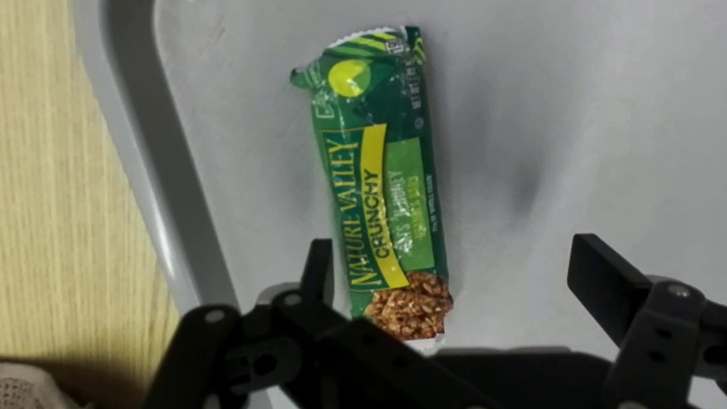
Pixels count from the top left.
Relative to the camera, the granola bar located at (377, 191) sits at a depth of 6.2 inches.
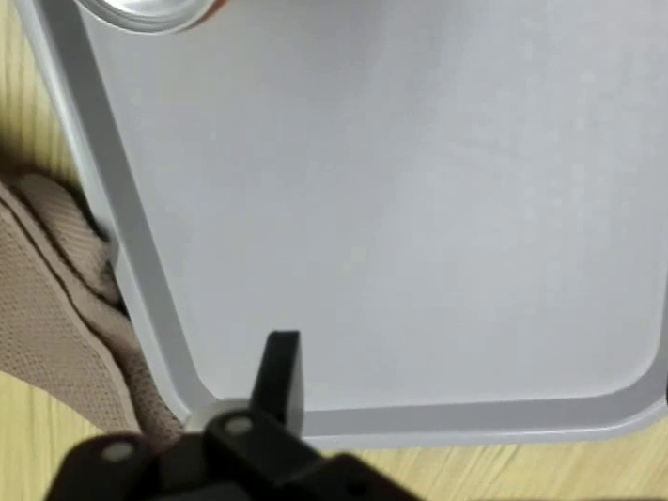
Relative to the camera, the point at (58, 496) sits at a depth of 3.7 inches.
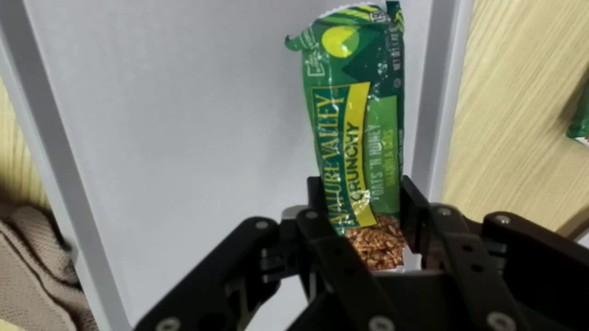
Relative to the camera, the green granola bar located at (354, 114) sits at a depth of 5.3 inches.
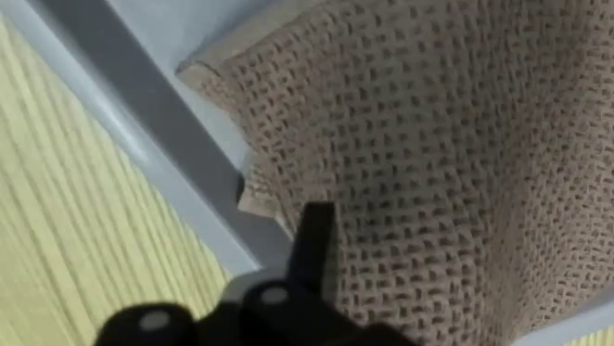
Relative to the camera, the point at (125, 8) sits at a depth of 8.4 inches.
